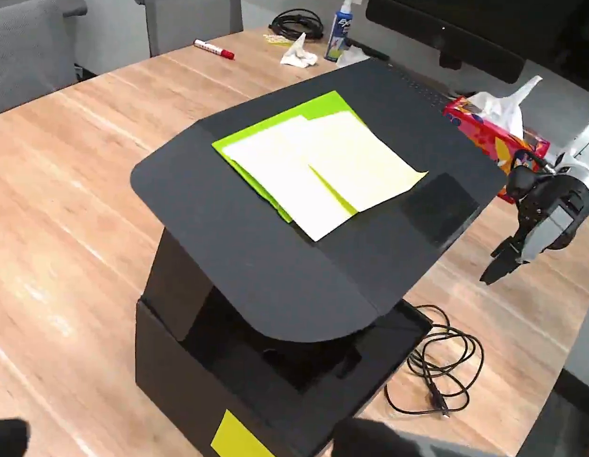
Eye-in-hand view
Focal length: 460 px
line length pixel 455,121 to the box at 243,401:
88 cm.
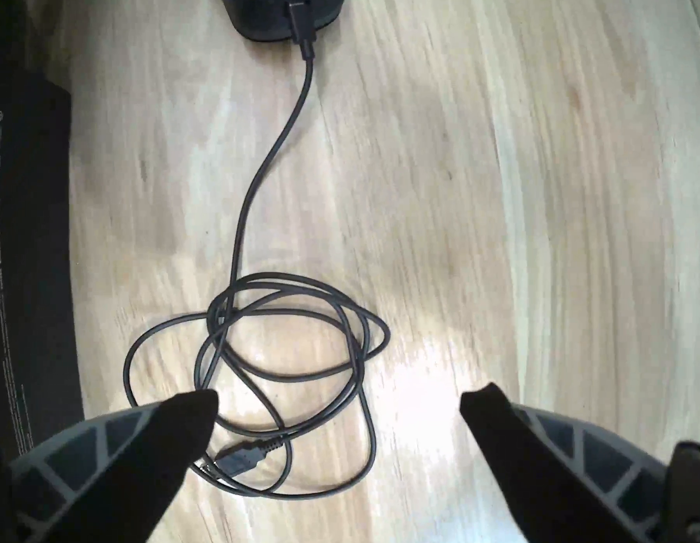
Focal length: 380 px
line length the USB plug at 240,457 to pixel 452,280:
16 cm.
